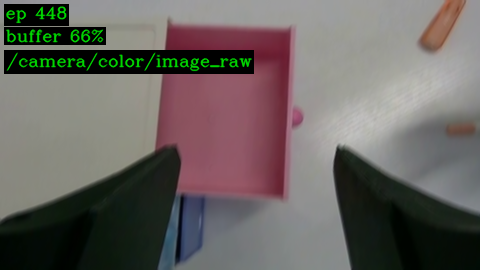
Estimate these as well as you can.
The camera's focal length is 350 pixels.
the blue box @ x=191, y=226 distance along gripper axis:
6 cm
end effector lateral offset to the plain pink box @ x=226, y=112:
4 cm to the left
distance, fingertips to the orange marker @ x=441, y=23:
40 cm
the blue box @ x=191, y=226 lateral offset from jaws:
8 cm to the left
